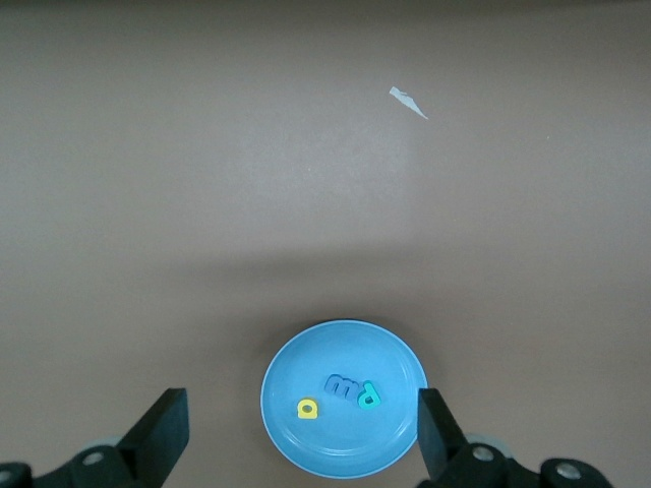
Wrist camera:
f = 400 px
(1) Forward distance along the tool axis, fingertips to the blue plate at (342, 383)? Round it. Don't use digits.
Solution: twelve inches
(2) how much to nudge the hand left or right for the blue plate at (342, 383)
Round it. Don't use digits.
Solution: one inch right
